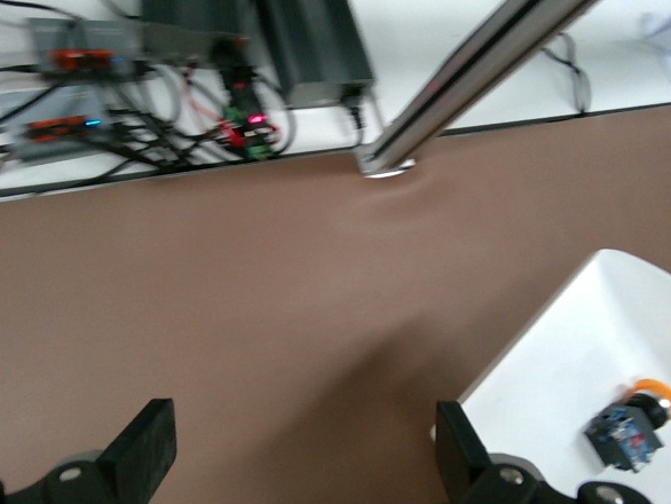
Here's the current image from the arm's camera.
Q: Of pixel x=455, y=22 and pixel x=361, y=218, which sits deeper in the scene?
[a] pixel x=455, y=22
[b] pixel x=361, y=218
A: a
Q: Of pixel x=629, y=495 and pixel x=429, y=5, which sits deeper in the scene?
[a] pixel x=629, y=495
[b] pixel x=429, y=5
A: b
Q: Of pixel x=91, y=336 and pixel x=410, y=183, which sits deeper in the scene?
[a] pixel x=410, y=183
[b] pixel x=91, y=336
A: a
